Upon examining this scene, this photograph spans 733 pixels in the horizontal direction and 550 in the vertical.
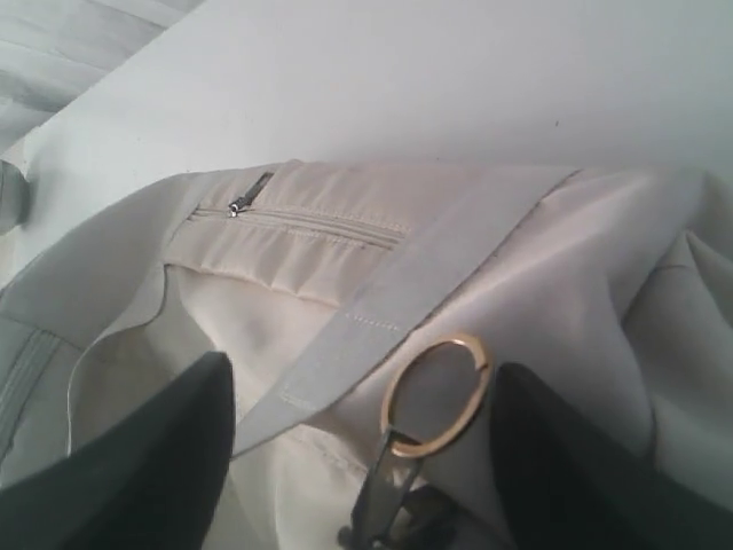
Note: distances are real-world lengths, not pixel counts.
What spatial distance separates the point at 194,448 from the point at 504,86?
25.1 centimetres

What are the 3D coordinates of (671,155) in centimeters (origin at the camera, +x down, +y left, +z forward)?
(-3.9, -12.4, 23.0)

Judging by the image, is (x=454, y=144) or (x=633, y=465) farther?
(x=454, y=144)

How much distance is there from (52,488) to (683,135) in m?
0.24

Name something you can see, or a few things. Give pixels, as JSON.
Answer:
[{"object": "gold ring", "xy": [435, 395]}]

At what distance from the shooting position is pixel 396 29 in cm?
35.3

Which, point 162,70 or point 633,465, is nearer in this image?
point 633,465

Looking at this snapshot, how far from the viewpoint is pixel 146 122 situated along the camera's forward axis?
0.61 meters

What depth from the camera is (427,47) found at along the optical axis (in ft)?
1.09

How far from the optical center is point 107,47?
87.3 centimetres

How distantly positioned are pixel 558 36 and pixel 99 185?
0.59m

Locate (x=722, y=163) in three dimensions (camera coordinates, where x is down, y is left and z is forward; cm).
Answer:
(-3.3, -13.5, 21.6)

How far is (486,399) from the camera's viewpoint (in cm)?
11.9

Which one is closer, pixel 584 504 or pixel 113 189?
pixel 584 504

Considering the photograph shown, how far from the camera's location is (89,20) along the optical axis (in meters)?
0.80

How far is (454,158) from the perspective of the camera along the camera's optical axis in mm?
309

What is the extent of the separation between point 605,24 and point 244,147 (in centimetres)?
28.9

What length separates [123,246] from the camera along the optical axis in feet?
1.21
